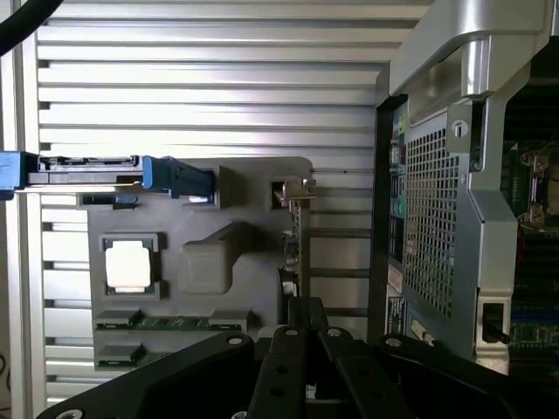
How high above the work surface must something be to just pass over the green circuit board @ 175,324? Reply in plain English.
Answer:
It reaches 2.8 cm.
